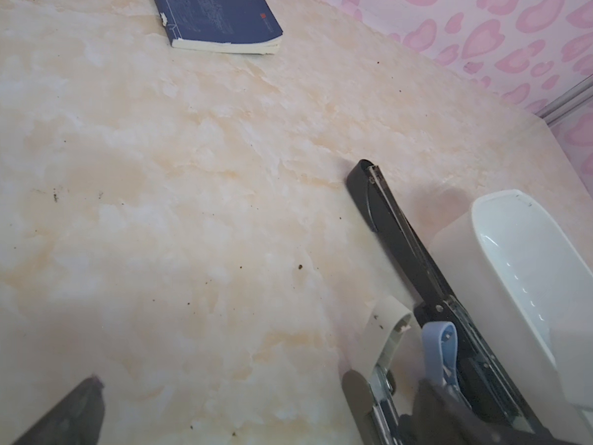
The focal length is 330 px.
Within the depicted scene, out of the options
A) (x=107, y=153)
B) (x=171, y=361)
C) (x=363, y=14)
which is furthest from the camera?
(x=363, y=14)

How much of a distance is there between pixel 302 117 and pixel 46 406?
315mm

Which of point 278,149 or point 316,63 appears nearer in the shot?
point 278,149

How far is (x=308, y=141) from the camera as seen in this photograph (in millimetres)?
352

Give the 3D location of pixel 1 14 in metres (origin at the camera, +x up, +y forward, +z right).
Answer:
(0.153, 0.227, -0.231)

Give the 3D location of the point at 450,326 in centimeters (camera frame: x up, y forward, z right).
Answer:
(-7.3, 27.1, 11.4)

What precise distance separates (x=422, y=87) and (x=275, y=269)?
1.472 ft

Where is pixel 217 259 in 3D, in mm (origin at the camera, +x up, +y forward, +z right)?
(-25, 239, -59)

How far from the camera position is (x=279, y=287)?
257 millimetres

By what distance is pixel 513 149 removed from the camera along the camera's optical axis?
642 mm

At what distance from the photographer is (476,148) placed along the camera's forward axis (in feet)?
1.846

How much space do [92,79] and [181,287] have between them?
6.86 inches

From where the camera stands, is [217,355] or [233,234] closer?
[217,355]

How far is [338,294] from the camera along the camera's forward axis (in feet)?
0.933

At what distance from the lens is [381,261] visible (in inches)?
13.01

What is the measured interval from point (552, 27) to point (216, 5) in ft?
2.146

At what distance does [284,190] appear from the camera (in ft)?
0.997

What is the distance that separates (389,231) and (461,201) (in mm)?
185

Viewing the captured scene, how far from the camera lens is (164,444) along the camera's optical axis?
0.176 meters

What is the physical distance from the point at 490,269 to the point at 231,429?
0.236 meters

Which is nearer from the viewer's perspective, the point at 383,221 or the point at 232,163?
the point at 232,163

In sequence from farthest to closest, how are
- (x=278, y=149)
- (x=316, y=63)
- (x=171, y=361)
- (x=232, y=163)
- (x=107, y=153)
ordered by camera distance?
(x=316, y=63), (x=278, y=149), (x=232, y=163), (x=107, y=153), (x=171, y=361)

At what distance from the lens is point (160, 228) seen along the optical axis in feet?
0.736
